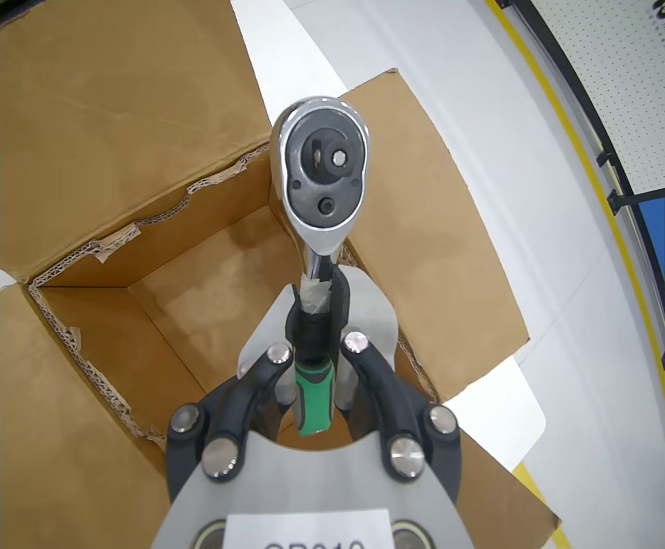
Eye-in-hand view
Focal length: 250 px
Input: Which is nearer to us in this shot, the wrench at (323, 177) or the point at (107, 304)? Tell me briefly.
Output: Looks like the wrench at (323, 177).
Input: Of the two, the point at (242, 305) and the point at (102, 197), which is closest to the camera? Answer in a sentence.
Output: The point at (102, 197) is closest.
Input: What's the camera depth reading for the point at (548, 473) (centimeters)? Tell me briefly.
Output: Roughly 127.7 cm.
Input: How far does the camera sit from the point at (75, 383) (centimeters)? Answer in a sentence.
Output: I'd say 17.3 cm.
